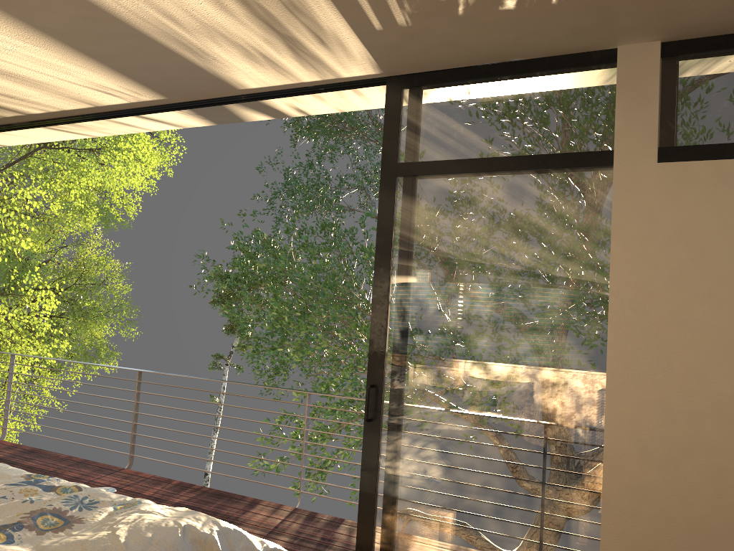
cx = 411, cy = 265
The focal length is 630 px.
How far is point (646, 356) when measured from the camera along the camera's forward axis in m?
2.42

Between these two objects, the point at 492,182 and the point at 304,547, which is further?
the point at 304,547

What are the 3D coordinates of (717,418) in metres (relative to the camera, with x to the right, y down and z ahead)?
(1.10, 0.55, 2.29)

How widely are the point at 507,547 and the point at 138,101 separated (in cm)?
307

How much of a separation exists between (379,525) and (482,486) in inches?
21.4

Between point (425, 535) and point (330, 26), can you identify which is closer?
point (330, 26)

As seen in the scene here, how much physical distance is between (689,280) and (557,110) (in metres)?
0.89

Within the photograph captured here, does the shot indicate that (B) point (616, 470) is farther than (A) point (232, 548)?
Yes

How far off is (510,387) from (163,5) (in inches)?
76.1

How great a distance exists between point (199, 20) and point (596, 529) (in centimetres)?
241

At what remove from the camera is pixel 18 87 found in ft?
10.8

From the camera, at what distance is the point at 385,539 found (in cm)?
285

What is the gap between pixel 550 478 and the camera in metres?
2.56

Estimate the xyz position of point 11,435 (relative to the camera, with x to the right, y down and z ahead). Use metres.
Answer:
(-10.40, 4.41, 16.45)

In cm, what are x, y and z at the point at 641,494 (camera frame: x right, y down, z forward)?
(86, 86, 237)

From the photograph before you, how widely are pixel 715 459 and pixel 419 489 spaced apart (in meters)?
1.21

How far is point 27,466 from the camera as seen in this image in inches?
191

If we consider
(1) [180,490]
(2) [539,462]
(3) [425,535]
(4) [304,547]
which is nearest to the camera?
(2) [539,462]

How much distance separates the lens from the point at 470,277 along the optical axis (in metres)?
2.80

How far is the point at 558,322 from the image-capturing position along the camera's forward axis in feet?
8.56

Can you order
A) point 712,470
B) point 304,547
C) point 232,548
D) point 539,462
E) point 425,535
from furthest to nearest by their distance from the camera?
point 304,547
point 425,535
point 539,462
point 712,470
point 232,548

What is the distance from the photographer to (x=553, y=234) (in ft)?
8.71

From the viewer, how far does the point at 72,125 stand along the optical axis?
454 centimetres
